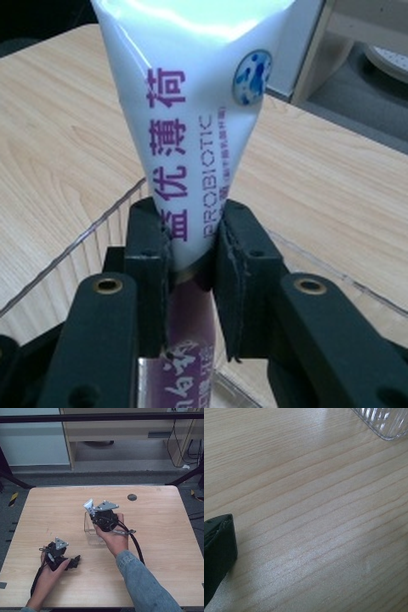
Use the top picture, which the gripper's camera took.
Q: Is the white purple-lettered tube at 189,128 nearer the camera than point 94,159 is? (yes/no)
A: Yes
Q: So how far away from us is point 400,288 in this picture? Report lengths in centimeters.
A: Estimated at 26.7 centimeters.
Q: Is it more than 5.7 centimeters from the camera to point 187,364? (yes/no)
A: Yes
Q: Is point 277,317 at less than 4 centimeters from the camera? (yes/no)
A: No
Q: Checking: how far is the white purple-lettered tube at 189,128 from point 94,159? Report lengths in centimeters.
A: The distance is about 25.0 centimeters.
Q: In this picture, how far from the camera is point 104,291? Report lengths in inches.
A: Maybe 2.7 inches.
